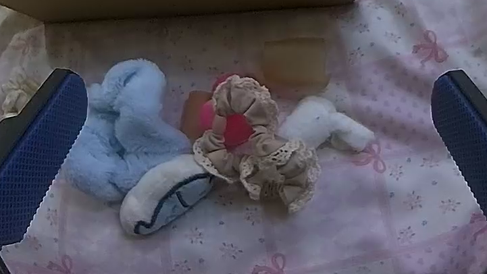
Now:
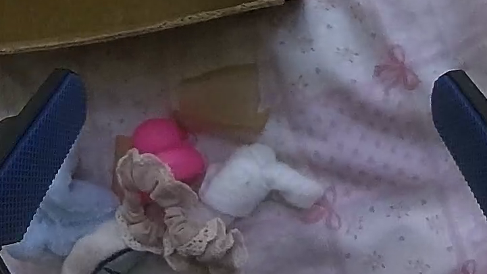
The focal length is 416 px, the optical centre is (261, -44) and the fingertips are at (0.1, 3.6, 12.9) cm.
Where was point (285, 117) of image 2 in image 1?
[343, 80]
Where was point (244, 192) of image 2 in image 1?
[315, 125]
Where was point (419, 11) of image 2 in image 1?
[445, 11]
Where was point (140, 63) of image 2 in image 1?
[218, 37]
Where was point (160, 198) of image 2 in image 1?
[253, 116]
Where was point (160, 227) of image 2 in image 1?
[236, 157]
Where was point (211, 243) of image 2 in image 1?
[295, 152]
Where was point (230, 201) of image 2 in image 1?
[302, 133]
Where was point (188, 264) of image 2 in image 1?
[261, 188]
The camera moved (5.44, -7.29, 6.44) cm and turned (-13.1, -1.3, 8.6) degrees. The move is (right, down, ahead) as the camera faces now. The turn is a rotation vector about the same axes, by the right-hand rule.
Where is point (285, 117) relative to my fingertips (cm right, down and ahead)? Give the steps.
Same point in image 1: (343, 80)
Lens distortion: small
Without the rotation = (343, 80) rotated by (13.1, 1.3, -8.6) degrees = (360, -32)
Shift in y = -32 - 117 = -149 px
Pixels from centre = -32 - (-44) = 12 px
Depth = (focal length * move down - pixels from centre * move ahead) / shift = (416 * (-7.29) - 12 * 6.44) / (-149) = (-3032.64 - 77.28) / (-149) = -3109.92 / (-149) = 20.9 cm
Right of the camera ≈ 1.2 cm
Down from the camera ≈ 8.5 cm
Offset = (right, down, depth) - fingertips = (1.2, 8.5, 20.9) - (0.1, 3.6, 12.9) = (1.1, 4.9, 8.0) cm
If I closed now, would that point be between the fingertips? no
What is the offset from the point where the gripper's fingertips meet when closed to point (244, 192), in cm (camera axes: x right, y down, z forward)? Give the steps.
Same point in image 1: (315, 125)
Lens distortion: too large to triangulate
Estimated depth ≈ 17.7 cm
Right of the camera ≈ -0.8 cm
Down from the camera ≈ 11.3 cm
Offset = (right, down, depth) - fingertips = (-0.8, 11.3, 17.7) - (0.1, 3.6, 12.9) = (-0.9, 7.7, 4.8) cm
If I closed now, would that point be between the fingertips? no
